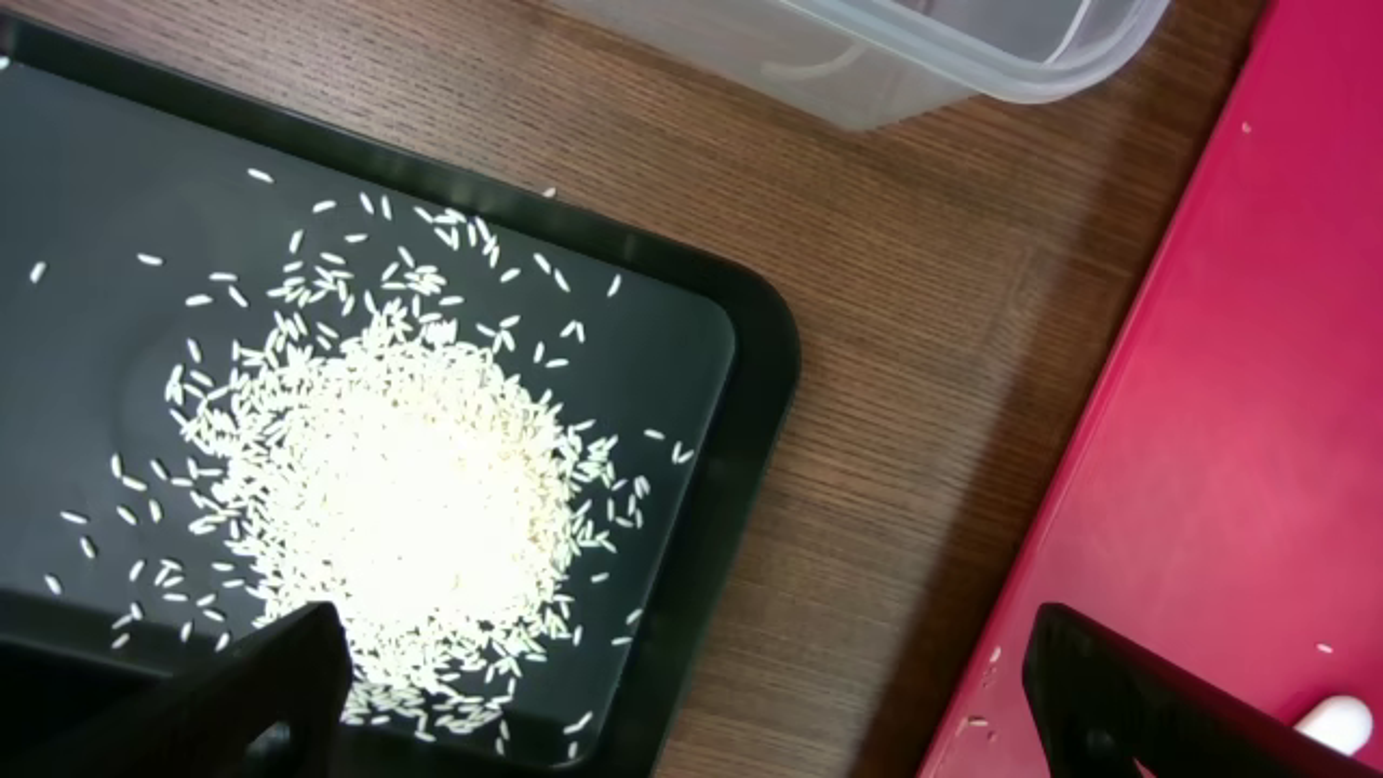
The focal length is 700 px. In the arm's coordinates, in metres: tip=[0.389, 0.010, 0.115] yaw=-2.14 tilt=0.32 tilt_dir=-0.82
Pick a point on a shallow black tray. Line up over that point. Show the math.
Shallow black tray: pixel (757, 349)
Going straight down, the gripper lands at: (656, 441)
Gap right in the picture ≈ 0.030 m
Gap up in the picture ≈ 0.029 m
Picture right, in the arm's axes = (cos(yaw), sin(yaw)) = (cos(-2.14), sin(-2.14)) = (-0.539, -0.842)
Picture up, in the arm's axes = (-sin(yaw), cos(yaw)) = (0.842, -0.539)
Move = gap right × picture right + gap up × picture up = 0.030 × (-0.539, -0.842) + 0.029 × (0.842, -0.539) = (0.008, -0.041) m
Target = tip + move = (0.389, 0.010) + (0.008, -0.041) = (0.397, -0.031) m
Length of the move = √(0.008² + (-0.041)²) = 0.042 m
Lined up to begin with (within 0.02 m)? 0.042 ≥ 0.02, so no
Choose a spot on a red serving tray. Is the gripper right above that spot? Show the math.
Red serving tray: pixel (1206, 532)
Going straight down, the gripper lands at: (656, 441)
Gap right in the picture ≈ 0.192 m
Gap up in the picture ≈ -0.035 m
Picture right, in the arm's axes = (cos(yaw), sin(yaw)) = (cos(-2.14), sin(-2.14)) = (-0.539, -0.842)
Picture up, in the arm's axes = (-sin(yaw), cos(yaw)) = (0.842, -0.539)
Move = gap right × picture right + gap up × picture up = 0.192 × (-0.539, -0.842) + (-0.035) × (0.842, -0.539) = (-0.133, -0.143) m
Target = tip + move = (0.389, 0.010) + (-0.133, -0.143) = (0.256, -0.133) m
Length of the move = √((-0.133)² + (-0.143)²) = 0.195 m
Lined up (within 0.02 m)? 0.195 ≥ 0.02, so no
